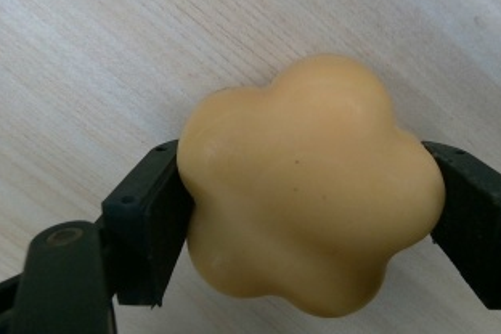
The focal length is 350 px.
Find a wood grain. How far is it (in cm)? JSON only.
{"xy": [90, 37], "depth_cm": 10.7}
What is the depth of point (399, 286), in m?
0.122
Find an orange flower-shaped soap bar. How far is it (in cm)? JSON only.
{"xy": [313, 182], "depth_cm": 7.1}
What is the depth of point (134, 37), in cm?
10.7
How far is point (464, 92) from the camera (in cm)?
10.8
